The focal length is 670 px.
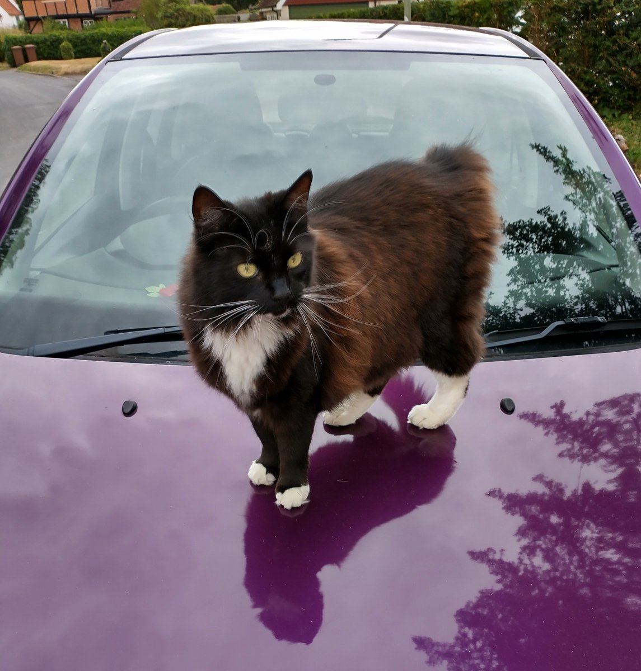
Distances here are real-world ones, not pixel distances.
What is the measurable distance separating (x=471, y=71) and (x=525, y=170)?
437 millimetres

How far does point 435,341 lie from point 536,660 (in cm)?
81

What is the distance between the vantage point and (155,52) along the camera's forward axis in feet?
8.01

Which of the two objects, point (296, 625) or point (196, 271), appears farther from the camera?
point (196, 271)

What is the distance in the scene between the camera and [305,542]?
4.25ft

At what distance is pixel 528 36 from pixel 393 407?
386 inches

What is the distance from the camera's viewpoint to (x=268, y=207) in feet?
4.89

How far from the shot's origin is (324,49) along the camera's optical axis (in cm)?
236

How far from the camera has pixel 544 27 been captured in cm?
945

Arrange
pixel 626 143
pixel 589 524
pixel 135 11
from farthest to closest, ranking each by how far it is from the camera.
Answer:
1. pixel 135 11
2. pixel 626 143
3. pixel 589 524

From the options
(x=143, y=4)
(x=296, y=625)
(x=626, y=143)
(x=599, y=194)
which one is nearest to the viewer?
(x=296, y=625)

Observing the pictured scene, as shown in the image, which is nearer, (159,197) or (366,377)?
(366,377)

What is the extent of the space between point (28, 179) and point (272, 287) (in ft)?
3.63

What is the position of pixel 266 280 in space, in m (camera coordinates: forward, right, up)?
(1.46, -0.12, 0.12)

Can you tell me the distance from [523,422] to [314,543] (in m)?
0.59

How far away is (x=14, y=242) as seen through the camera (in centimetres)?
199

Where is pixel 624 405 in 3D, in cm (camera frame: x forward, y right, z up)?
(159, 73, -17)

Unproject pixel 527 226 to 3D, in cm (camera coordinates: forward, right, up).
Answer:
(204, 63, 33)

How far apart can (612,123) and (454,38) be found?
6.98 m

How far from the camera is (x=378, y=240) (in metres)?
1.60

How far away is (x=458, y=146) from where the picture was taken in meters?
1.83

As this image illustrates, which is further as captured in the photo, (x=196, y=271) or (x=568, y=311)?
(x=568, y=311)

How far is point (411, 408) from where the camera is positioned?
166 centimetres
